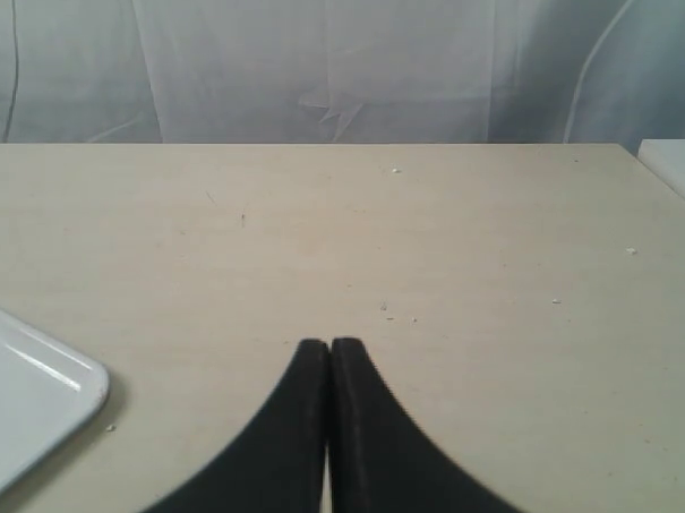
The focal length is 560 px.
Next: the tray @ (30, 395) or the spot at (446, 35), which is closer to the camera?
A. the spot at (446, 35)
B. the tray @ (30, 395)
B
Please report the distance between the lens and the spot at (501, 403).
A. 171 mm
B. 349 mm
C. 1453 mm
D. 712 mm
B
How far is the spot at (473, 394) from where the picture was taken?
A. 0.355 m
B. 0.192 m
A
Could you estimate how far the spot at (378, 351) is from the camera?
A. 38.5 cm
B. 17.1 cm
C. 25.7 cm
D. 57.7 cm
A
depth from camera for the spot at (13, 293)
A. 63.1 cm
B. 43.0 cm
B
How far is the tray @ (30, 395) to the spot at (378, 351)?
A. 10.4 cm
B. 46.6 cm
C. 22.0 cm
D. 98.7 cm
C
